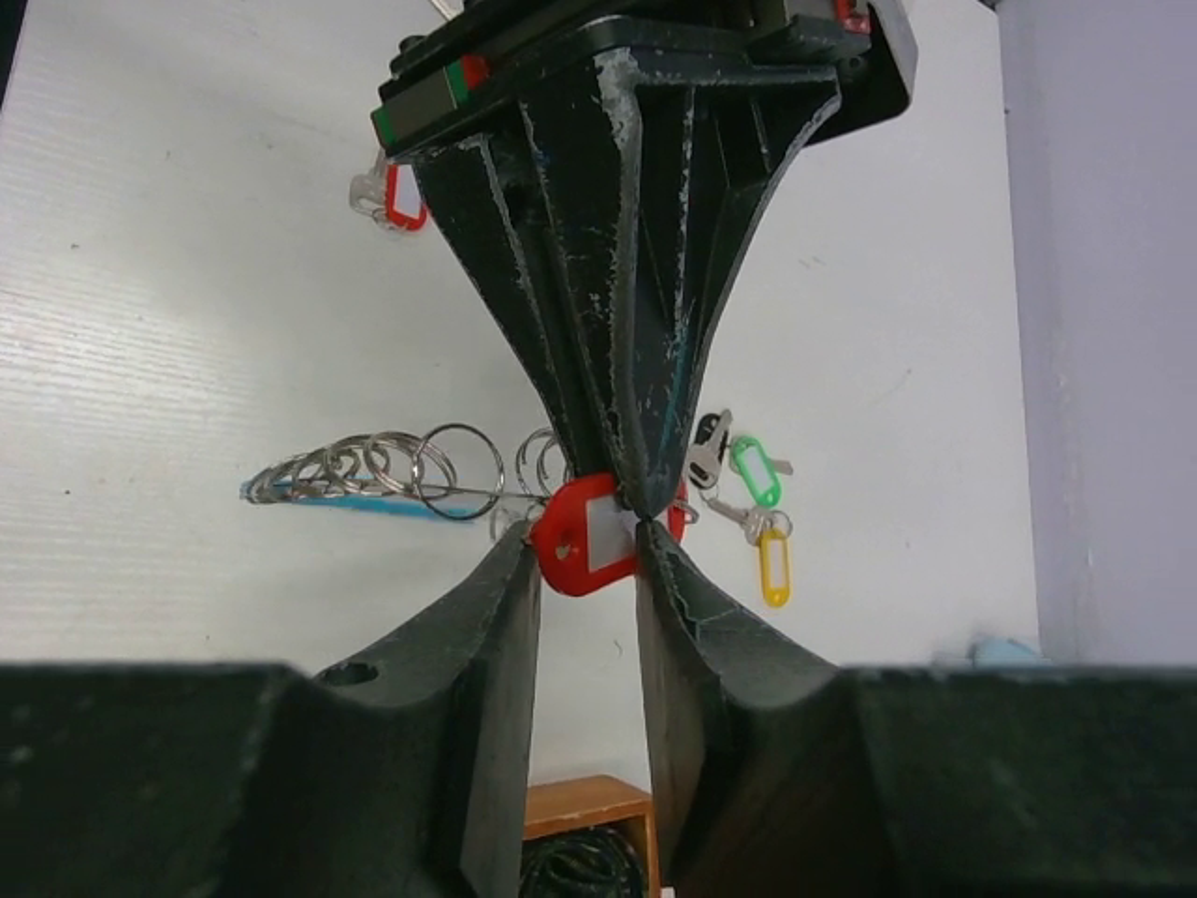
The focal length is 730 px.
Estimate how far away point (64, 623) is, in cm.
28.2
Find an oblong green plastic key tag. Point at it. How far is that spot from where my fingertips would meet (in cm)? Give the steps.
Where the fingertips would meet: at (589, 534), depth ≈ 14.9 cm
Oblong green plastic key tag: at (754, 466), depth ≈ 45.9 cm
Forward = object depth − fingertip depth = 45.9 − 14.9 = 31.0 cm
Right of the fingertips ≈ 10.0 cm
Down from the fingertips ≈ -0.7 cm
Distance = √(forward² + right² + down²) = √(31.0² + 10.0² + (-0.7)²) = 32.6 cm
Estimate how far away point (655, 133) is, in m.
0.132
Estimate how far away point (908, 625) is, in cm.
51.0
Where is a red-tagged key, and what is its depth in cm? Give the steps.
Position in the image: (584, 534)
Edge pixels: (563, 486), (606, 584)
Span in the image = √((606 − 563)² + (584 − 486)²) = 107 px
True span ≈ 2.2 cm
Depth = focal length × true span / span in the image = 730 × 2.2 / 107 = 15.0 cm
